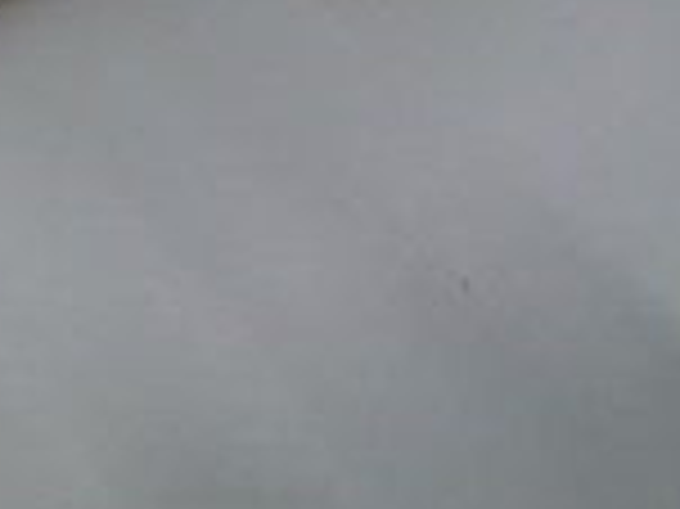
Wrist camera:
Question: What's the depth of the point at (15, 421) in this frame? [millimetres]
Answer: 172 millimetres

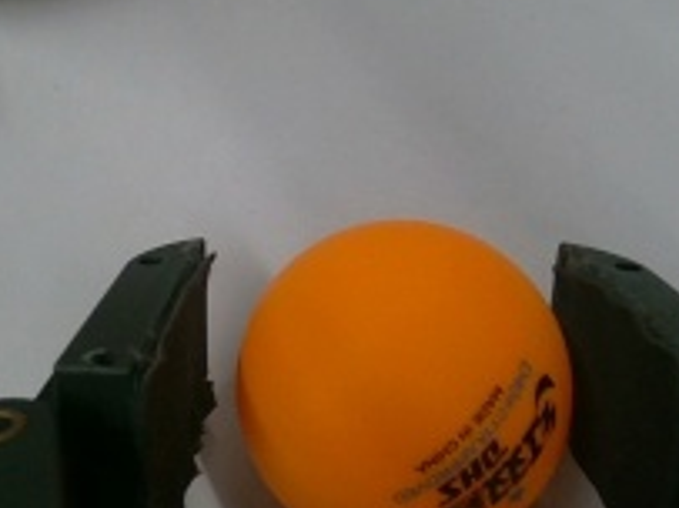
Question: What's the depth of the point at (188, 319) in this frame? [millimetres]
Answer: 80 millimetres

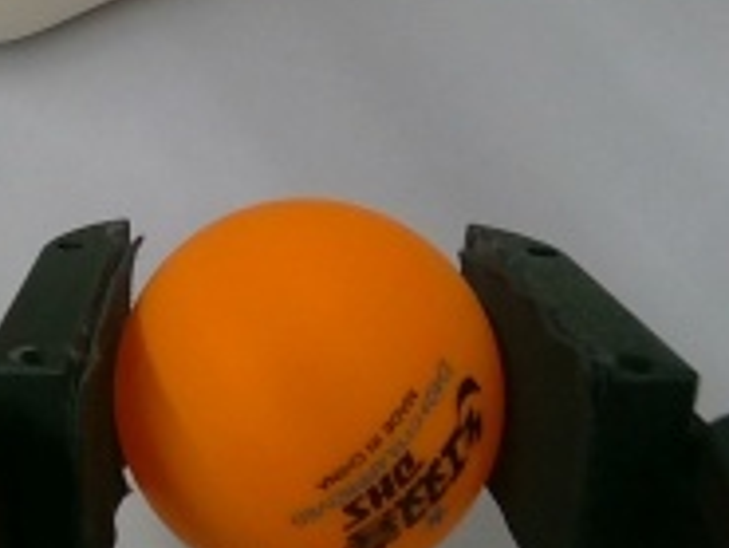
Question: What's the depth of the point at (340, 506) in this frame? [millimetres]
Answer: 67 millimetres

